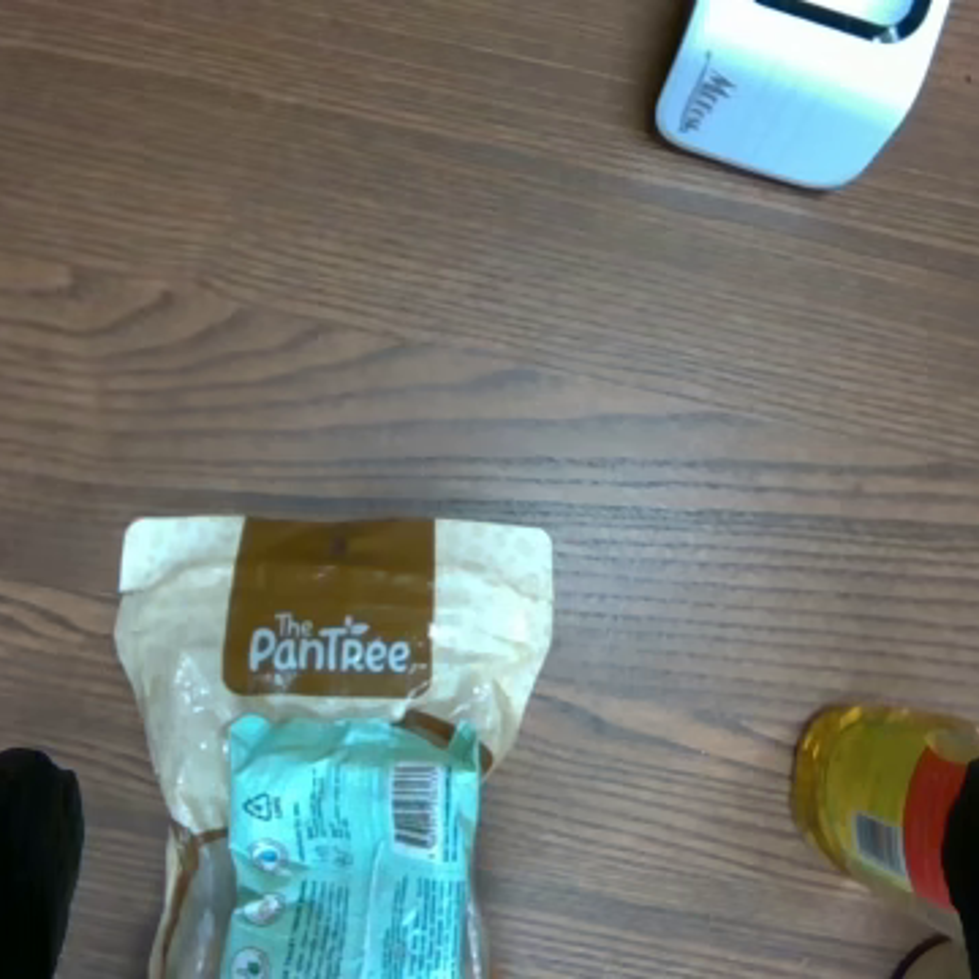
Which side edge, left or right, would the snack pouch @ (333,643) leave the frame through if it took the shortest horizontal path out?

left

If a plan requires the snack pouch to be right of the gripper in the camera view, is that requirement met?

no

